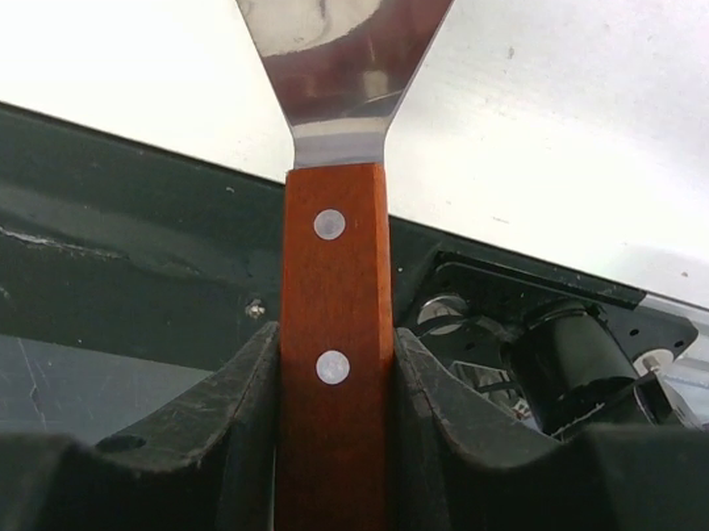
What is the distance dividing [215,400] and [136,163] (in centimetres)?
19.3

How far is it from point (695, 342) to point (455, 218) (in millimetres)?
218

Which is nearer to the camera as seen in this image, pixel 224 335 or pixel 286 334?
pixel 286 334

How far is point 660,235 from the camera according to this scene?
1.071 ft

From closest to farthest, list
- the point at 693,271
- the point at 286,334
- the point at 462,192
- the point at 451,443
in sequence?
the point at 451,443
the point at 286,334
the point at 462,192
the point at 693,271

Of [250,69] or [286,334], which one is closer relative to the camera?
[286,334]

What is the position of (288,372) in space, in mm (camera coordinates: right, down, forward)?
(-13, 22, 117)

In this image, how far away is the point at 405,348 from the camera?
119 millimetres

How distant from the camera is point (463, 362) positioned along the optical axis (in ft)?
1.202

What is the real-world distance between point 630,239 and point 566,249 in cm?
3.8

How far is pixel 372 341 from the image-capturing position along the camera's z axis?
11.7cm

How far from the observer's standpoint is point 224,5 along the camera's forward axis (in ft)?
0.723

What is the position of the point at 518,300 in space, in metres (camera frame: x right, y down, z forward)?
(0.096, 0.020, 0.335)

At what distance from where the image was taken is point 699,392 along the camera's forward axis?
0.432 m

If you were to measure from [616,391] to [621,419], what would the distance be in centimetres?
2.8

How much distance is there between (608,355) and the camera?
298 mm

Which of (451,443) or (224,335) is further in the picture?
(224,335)

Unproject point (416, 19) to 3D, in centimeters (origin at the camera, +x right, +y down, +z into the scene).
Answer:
(1.6, -6.5, 14.9)

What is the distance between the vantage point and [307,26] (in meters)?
0.147

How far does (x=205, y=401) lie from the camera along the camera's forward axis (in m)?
0.090

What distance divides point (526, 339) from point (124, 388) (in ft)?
0.787

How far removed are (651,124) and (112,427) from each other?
0.358 metres

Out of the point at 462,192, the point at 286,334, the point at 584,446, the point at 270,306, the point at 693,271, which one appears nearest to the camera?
the point at 584,446
